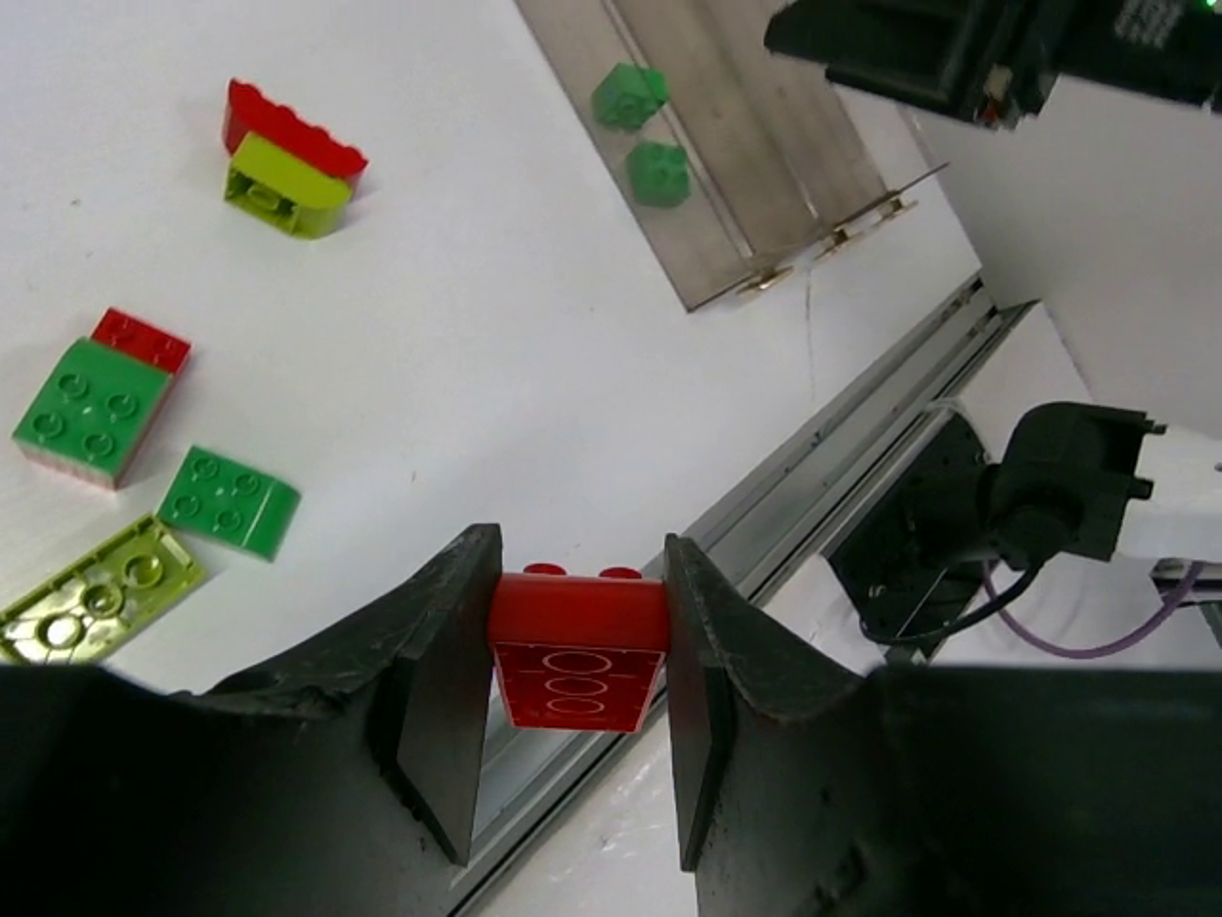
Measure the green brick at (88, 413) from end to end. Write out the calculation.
True span ≈ 4.5 cm
Opposite edges: (61, 466), (121, 353)
Span in pixels = √((121 − 61)² + (466 − 353)²) = 128 px
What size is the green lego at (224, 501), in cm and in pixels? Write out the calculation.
True span ≈ 4.6 cm
Opposite edges: (174, 481), (287, 528)
Span in pixels = √((287 − 174)² + (528 − 481)²) = 122 px
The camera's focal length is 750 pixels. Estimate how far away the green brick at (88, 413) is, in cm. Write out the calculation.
Distance = focal length × true span ÷ span in pixels = 750 × 4.5 ÷ 128 = 26.4 cm
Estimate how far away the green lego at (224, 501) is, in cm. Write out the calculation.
Distance = focal length × true span ÷ span in pixels = 750 × 4.6 ÷ 122 = 28.3 cm
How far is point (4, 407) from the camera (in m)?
0.28
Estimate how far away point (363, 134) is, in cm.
37.9
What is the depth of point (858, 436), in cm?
55.5
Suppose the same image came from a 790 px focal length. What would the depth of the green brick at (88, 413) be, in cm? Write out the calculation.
Distance = focal length × true span ÷ span in pixels = 790 × 4.5 ÷ 128 = 27.8 cm
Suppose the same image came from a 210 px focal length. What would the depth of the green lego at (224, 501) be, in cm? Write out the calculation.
Distance = focal length × true span ÷ span in pixels = 210 × 4.6 ÷ 122 = 7.9 cm
